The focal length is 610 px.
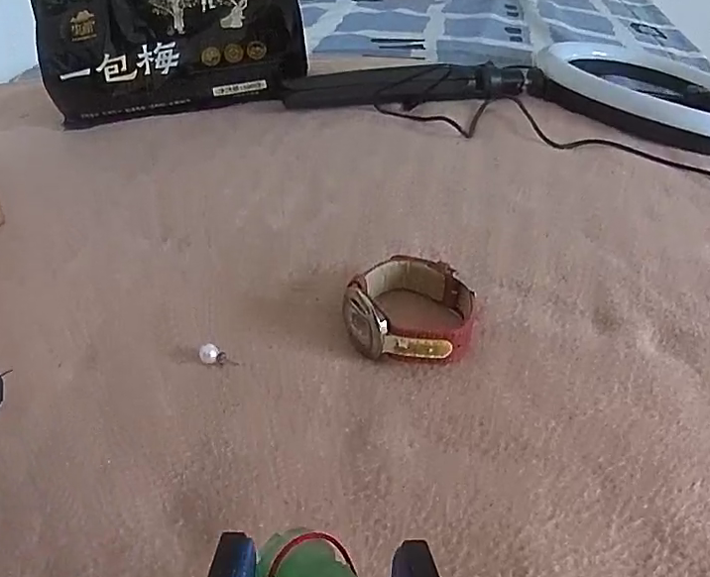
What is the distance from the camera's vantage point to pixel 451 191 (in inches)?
15.03

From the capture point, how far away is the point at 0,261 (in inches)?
13.74

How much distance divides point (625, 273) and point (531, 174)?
0.376 ft

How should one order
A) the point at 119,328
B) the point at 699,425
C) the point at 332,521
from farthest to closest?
the point at 119,328
the point at 699,425
the point at 332,521

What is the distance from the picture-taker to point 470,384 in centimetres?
25.3

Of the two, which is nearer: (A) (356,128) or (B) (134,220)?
(B) (134,220)

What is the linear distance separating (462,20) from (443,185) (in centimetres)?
55.5

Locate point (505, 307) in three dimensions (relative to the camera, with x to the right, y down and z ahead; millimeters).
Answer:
(73, 8, 292)

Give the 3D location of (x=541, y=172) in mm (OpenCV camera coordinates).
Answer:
(129, -83, 406)

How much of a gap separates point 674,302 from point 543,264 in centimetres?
7.5

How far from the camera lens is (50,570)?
0.607 feet

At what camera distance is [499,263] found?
32.0cm

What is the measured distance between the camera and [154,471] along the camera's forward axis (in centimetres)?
22.1

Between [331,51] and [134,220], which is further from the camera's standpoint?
[331,51]

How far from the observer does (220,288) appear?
31.1 centimetres

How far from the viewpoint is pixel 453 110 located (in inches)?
19.45

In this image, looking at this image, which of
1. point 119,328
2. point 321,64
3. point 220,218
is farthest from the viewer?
point 321,64

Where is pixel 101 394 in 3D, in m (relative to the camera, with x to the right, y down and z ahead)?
(-0.113, 0.045, 0.254)

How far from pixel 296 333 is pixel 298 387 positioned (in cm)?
3.3

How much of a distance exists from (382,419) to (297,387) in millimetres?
40

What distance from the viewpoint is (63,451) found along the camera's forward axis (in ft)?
0.749

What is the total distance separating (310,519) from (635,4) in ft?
4.101

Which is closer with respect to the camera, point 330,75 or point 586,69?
point 330,75
